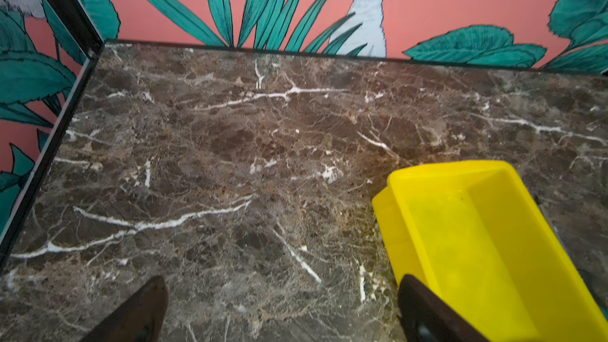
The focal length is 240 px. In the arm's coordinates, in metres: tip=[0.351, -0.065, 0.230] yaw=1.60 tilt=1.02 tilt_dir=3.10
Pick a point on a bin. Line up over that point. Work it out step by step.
Bin: pixel (441, 172)
Where the gripper would land: (262, 300)
Offset right in the picture ≈ 0.218 m
Offset up in the picture ≈ 0.130 m
Picture right, in the arm's axes = (cos(yaw), sin(yaw)) = (cos(1.60), sin(1.60)) = (-0.029, 1.000)
Picture up, in the arm's axes = (-sin(yaw), cos(yaw)) = (-1.000, -0.029)
Move = offset right × picture right + offset up × picture up = 0.218 × (-0.029, 1.000) + 0.130 × (-1.000, -0.029) = (-0.136, 0.214) m
Target = tip + move = (0.351, -0.065) + (-0.136, 0.214) = (0.215, 0.149) m
Distance to move = √((-0.136)² + 0.214²) = 0.254 m
Lined up already (within 0.02 m)? 0.254 ≥ 0.02, so no
